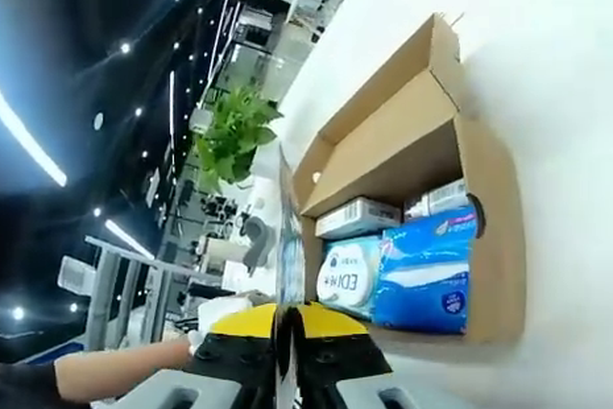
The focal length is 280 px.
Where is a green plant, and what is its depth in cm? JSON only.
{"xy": [237, 129], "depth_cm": 80.0}
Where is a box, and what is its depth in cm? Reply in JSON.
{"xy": [495, 242], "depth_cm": 13.4}
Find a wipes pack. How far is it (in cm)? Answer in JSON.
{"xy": [347, 269], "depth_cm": 30.4}
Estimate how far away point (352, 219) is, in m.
0.32
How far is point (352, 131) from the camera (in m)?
0.43
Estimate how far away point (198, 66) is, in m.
5.37
